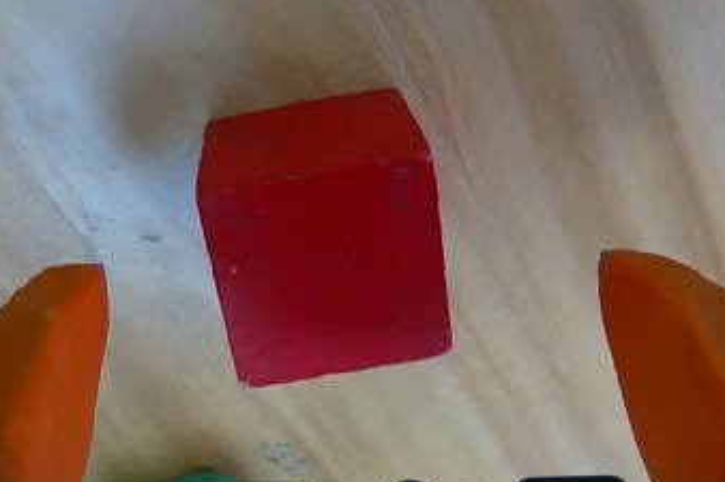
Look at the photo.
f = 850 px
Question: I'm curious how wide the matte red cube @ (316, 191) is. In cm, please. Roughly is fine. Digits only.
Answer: 4

